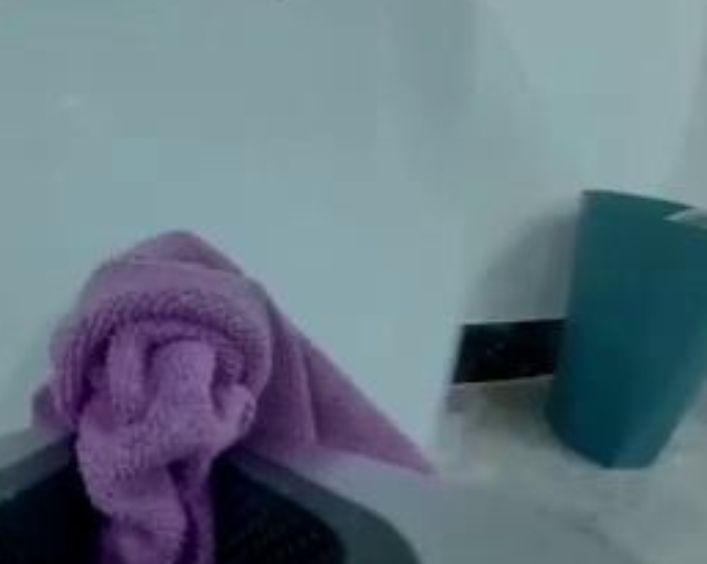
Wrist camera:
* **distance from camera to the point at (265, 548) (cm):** 8.0
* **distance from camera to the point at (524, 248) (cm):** 58.8
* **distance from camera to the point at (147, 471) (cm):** 7.5
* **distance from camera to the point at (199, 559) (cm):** 8.8
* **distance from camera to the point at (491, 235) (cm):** 55.4
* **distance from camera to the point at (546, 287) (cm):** 63.1
